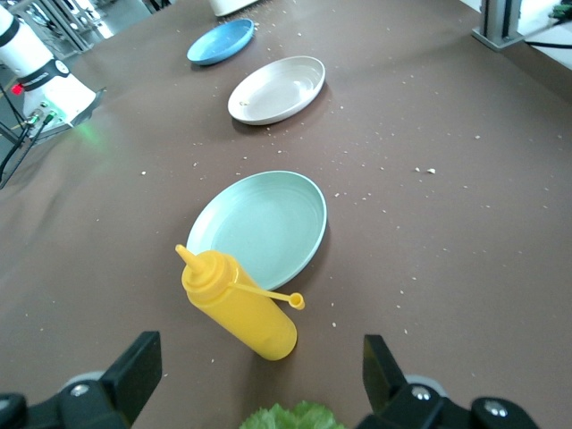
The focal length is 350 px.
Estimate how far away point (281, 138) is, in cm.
59.4
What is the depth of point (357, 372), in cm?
32.3
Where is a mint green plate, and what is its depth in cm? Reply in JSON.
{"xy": [264, 221], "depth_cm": 48.2}
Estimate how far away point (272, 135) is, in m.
0.610
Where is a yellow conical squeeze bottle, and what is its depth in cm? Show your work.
Location: (251, 316)
Edge pixels: (214, 318), (252, 280)
Size in pixels = sqrt((252 - 214)**2 + (318 - 280)**2) = 54 px
Physical size ~ 4.3 cm
Distance from the camera = focal length * physical size / size in pixels = 350 * 4.3 / 54 = 27.9 cm
